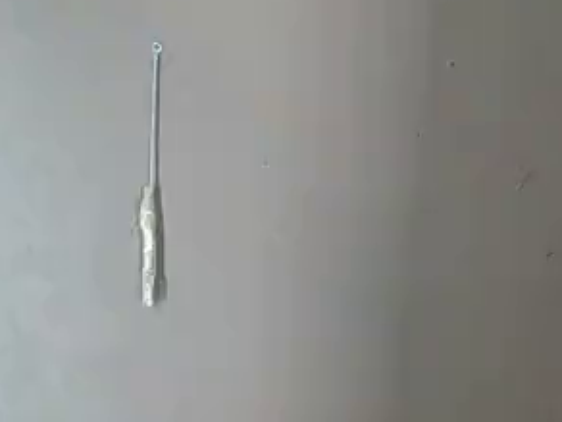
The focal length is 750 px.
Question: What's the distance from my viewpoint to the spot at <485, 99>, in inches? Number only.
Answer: 21

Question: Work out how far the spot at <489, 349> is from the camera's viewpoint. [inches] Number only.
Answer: 21

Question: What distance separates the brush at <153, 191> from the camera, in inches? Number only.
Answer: 23

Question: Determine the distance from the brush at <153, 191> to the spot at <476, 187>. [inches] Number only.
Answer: 10

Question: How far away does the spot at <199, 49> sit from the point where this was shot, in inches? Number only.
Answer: 23

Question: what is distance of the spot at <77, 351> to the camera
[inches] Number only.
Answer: 24

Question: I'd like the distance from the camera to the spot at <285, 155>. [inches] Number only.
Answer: 23

